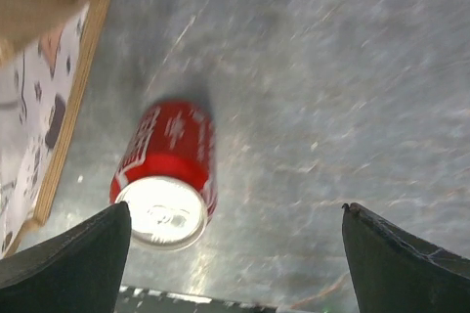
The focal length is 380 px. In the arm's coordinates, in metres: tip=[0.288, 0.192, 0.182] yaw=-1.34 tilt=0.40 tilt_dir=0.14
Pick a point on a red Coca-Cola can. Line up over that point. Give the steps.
Red Coca-Cola can: pixel (165, 177)
Where the gripper would land: (228, 91)
Error right in the image ~ -0.037 m
Error up in the image ~ -0.016 m
Image right, in the arm's axes = (cos(yaw), sin(yaw)) = (cos(-1.34), sin(-1.34)) = (0.229, -0.973)
Image up, in the arm's axes = (-sin(yaw), cos(yaw)) = (0.973, 0.229)
Move = error right * image right + error up * image up = -0.037 * (0.229, -0.973) + (-0.016) * (0.973, 0.229) = (-0.024, 0.032) m
New position = tip + move = (0.288, 0.192) + (-0.024, 0.032) = (0.264, 0.224) m
Length of the move = sqrt((-0.024)**2 + 0.032**2) = 0.040 m
Lined up before moving (within 0.02 m)? 0.040 >= 0.02, so no
